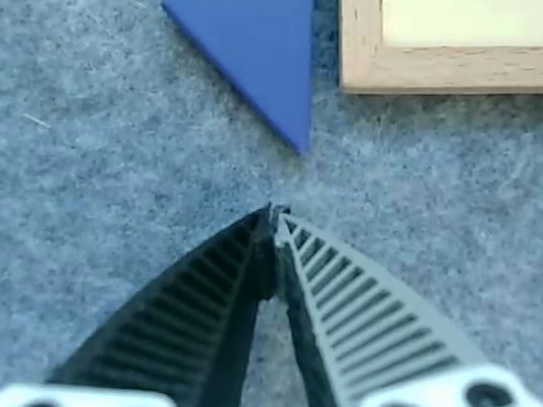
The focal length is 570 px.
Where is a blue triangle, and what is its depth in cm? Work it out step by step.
Pixel: (260, 23)
Edge pixels: (163, 5), (312, 10)
Apparent size = sqrt((312 - 163)^2 + (10 - 5)^2) = 149 px
Actual size: about 3.3 cm
Depth = focal length * actual size / apparent size = 570 * 3.3 / 149 = 12.6 cm
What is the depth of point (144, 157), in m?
0.134
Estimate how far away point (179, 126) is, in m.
0.135
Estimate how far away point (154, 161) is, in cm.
13.4
